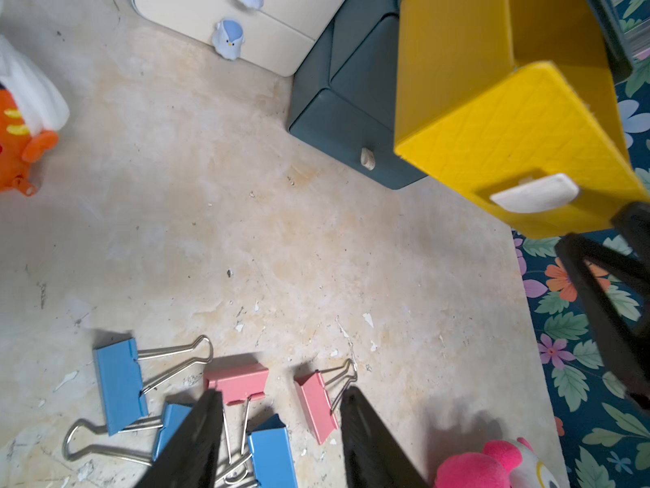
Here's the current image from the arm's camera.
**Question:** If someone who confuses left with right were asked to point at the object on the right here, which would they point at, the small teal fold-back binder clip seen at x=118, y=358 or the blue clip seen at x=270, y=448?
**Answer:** the small teal fold-back binder clip

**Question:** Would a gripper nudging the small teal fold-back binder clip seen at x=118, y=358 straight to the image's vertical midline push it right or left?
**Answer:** right

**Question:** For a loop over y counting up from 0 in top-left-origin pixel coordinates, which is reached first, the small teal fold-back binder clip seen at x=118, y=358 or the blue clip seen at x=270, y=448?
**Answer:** the small teal fold-back binder clip

